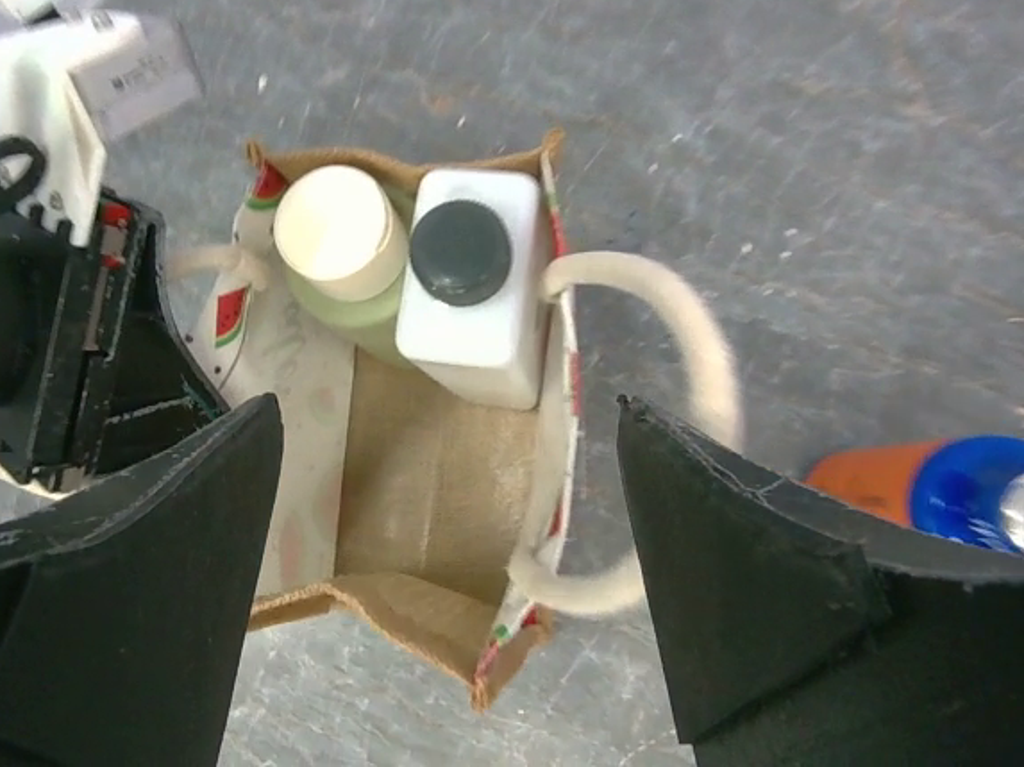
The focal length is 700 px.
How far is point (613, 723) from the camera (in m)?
0.362
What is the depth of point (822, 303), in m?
0.387
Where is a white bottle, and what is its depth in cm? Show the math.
Pixel: (474, 315)
Edges: (405, 282), (538, 292)
Size in the image = √((538 - 405)² + (292 - 282)²) = 133 px
True size ≈ 4.9 cm
Depth = focal length × true size / size in the image = 700 × 4.9 / 133 = 25.8 cm
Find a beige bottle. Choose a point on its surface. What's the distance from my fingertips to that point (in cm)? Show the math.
Where the fingertips would meet: pixel (446, 419), depth ≈ 14.9 cm
Beige bottle: pixel (338, 231), depth ≈ 27.1 cm
Ahead = object depth - fingertip depth = 27.1 - 14.9 = 12.2 cm
Right of the fingertips ≈ -4.3 cm
Down from the fingertips ≈ -5.9 cm
Straight-line distance = √(ahead² + right² + down²) = √(12.2² + (-4.3)² + (-5.9)²) = 14.2 cm
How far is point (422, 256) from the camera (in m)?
0.242
